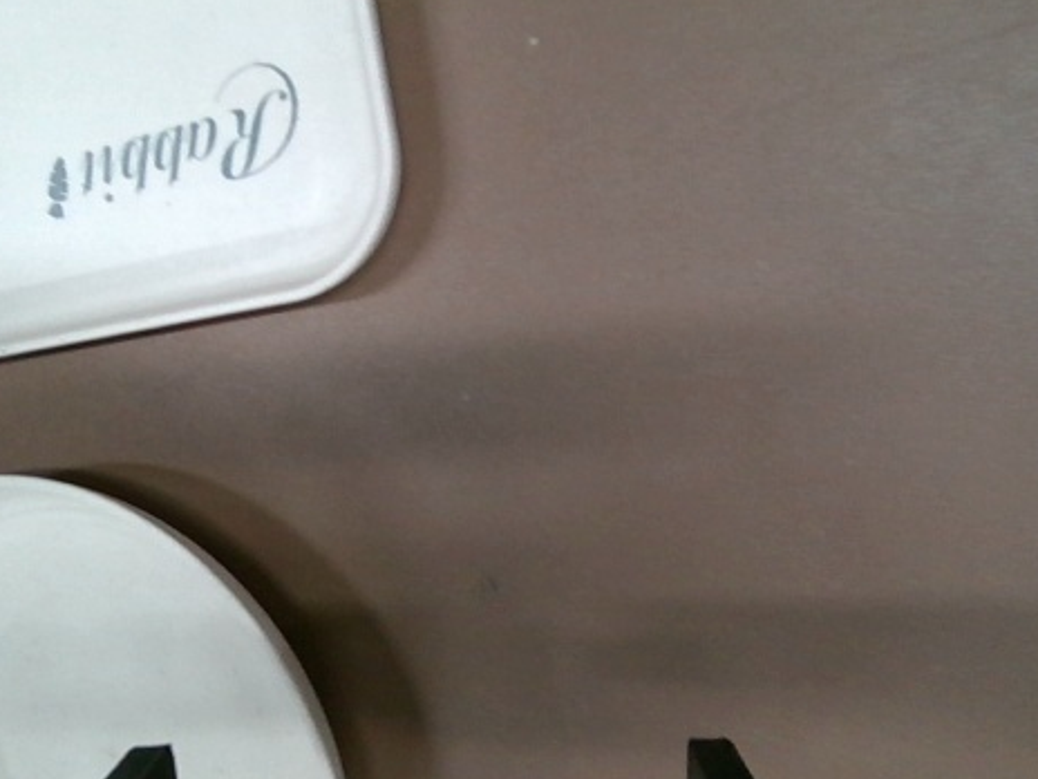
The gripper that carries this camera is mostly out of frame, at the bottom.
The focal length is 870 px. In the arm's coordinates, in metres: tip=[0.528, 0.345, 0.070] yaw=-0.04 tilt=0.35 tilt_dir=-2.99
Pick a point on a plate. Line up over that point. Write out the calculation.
Plate: pixel (30, 630)
Spot straight below the gripper: (540, 616)
Error right in the picture ≈ -0.176 m
Error up in the picture ≈ -0.024 m
Picture right, in the arm's axes = (cos(yaw), sin(yaw)) = (cos(-0.04), sin(-0.04)) = (0.999, -0.040)
Picture up, in the arm's axes = (-sin(yaw), cos(yaw)) = (0.040, 0.999)
Move = error right · picture right + error up · picture up = -0.176 · (0.999, -0.040) + (-0.024) · (0.040, 0.999) = (-0.177, -0.017) m
New position = tip + move = (0.528, 0.345) + (-0.177, -0.017) = (0.351, 0.328) m
Distance to move = √((-0.177)² + (-0.017)²) = 0.178 m
Already lined up (within 0.02 m)? 0.178 ≥ 0.02, so no
